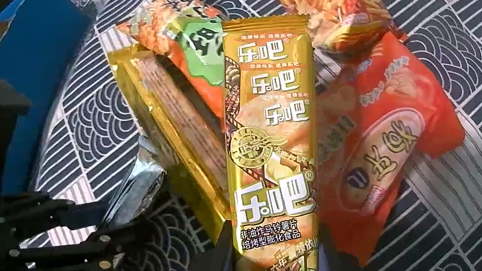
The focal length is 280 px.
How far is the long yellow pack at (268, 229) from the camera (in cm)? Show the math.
True size: about 3.1 cm
Edge pixels: (233, 231), (317, 228)
Size in pixels = sqrt((317 - 233)^2 + (231 - 228)^2) = 84 px
Distance = focal length * true size / size in pixels = 280 * 3.1 / 84 = 10.3 cm
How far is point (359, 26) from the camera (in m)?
0.159
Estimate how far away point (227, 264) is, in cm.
8.8
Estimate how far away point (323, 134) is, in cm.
17.3
